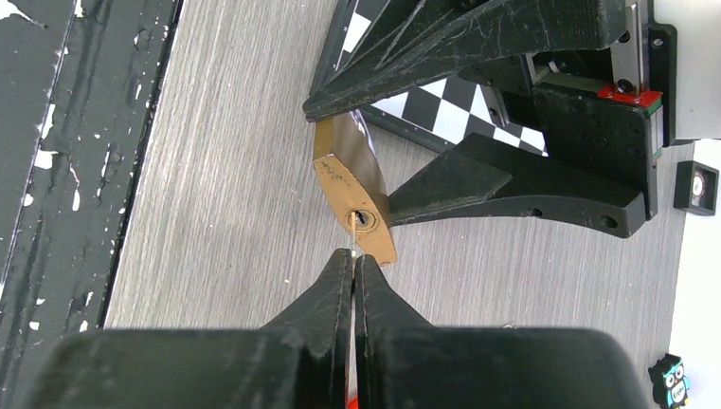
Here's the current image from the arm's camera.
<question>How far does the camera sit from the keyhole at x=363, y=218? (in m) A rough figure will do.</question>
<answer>I'd say 0.18 metres.</answer>
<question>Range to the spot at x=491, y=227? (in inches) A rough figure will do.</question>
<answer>Roughly 18 inches.</answer>
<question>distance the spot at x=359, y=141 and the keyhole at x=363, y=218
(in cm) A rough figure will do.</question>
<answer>roughly 4 centimetres</answer>
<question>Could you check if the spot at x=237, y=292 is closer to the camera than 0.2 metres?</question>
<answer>no</answer>
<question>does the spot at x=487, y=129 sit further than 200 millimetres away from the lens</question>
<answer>yes</answer>
